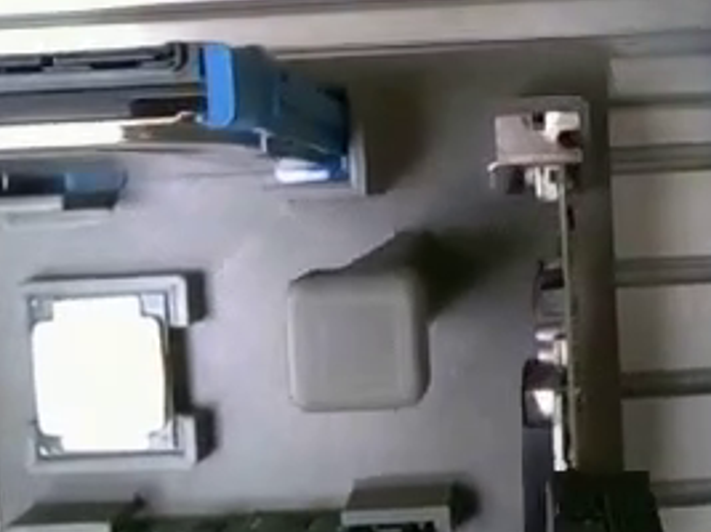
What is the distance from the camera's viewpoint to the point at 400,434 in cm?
36.4

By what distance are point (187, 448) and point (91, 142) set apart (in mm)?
167

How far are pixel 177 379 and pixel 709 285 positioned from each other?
0.186 metres

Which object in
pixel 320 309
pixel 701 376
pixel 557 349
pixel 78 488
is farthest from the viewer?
pixel 78 488

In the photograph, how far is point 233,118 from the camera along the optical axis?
20.3 centimetres

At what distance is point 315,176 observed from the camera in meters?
0.337

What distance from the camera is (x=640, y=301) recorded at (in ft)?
1.160

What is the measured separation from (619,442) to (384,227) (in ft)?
0.362

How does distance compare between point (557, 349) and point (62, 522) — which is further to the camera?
point (62, 522)

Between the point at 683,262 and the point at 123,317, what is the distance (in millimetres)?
189

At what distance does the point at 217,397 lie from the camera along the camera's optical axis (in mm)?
373

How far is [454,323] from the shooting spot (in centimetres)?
35.9

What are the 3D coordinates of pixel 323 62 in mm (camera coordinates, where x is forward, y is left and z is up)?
(362, 10, 70)

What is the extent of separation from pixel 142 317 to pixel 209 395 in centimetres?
3.6

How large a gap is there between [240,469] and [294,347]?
15.7cm

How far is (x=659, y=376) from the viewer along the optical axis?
1.164 feet

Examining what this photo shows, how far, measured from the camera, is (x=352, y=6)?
1.188 ft

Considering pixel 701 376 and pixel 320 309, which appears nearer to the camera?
pixel 320 309

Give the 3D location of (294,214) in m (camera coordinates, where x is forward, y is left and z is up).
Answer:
(0.364, 0.020, 0.018)

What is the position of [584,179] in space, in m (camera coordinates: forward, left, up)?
(0.353, -0.079, 0.030)

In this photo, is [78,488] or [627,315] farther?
[78,488]

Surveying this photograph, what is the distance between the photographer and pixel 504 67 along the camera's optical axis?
35.2 cm

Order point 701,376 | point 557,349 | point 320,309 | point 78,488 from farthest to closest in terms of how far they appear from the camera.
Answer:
1. point 78,488
2. point 701,376
3. point 557,349
4. point 320,309
